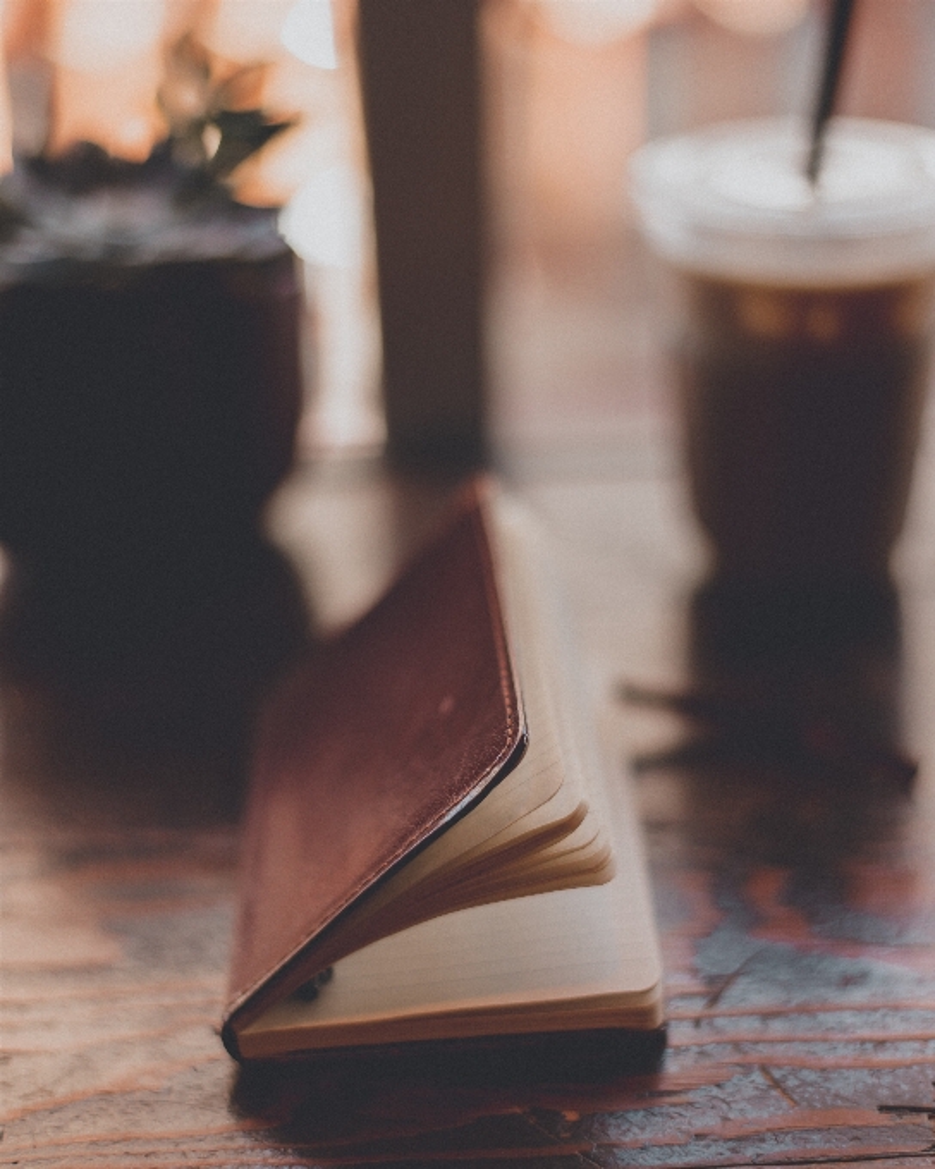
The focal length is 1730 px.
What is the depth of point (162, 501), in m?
0.532
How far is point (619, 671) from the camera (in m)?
0.525
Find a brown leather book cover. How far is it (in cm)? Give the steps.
Pixel: (373, 755)
Edges: (224, 1039), (482, 492)
Apparent size = √((482 − 224)² + (1039 − 492)²) = 605 px
Physical size ≈ 14.7 cm
Depth = focal length × physical size ÷ apparent size = 1730 × 14.7 ÷ 605 = 42.0 cm
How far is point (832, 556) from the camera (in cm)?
54.0
